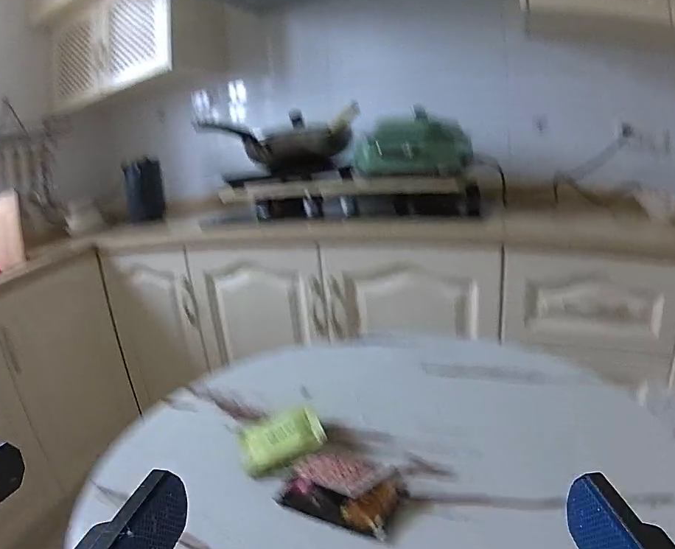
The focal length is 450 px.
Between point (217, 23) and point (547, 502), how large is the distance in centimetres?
175.0

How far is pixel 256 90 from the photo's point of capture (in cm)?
155.7

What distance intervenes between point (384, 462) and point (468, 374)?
17.7cm

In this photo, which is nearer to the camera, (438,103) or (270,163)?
(270,163)

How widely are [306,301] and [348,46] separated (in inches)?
35.22

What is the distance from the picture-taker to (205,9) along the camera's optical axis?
4.646ft

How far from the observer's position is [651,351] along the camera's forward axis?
30.67 inches

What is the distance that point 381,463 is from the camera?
14.21 inches

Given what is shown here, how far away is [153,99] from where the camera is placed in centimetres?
173.9

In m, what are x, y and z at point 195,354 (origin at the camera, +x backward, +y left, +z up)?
(-1.274, 0.417, -0.222)

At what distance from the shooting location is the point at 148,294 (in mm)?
1274

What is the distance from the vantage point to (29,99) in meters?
1.459

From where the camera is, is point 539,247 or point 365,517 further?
point 539,247

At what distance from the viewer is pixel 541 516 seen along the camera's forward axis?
0.898 ft

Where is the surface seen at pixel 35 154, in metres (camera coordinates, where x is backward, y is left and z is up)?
(-1.533, 1.237, 0.541)

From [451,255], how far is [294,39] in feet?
3.393

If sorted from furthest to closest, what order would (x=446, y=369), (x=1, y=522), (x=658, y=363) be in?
1. (x=1, y=522)
2. (x=658, y=363)
3. (x=446, y=369)
